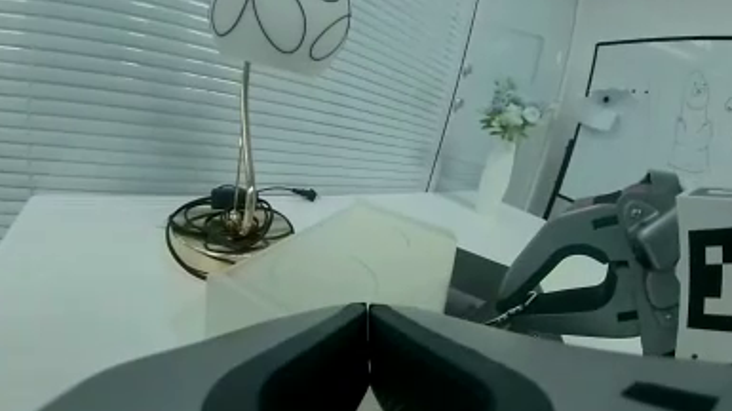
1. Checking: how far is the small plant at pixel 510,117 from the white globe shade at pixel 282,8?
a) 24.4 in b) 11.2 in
a
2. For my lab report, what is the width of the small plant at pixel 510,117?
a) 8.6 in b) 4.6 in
b
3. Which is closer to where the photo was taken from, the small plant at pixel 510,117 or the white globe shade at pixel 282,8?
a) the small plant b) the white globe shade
b
